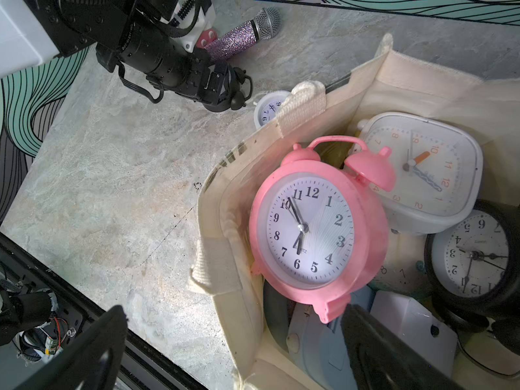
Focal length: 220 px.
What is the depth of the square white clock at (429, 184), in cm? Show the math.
True size ≈ 9.6 cm
Endpoints: (414, 115), (440, 231)
Size in the image = √((440 − 414)² + (231 − 115)²) = 119 px
Distance from the camera = focal length × true size / size in the image = 220 × 9.6 / 119 = 17.7 cm
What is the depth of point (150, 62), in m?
0.286
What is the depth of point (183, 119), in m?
0.483
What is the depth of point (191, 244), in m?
0.416
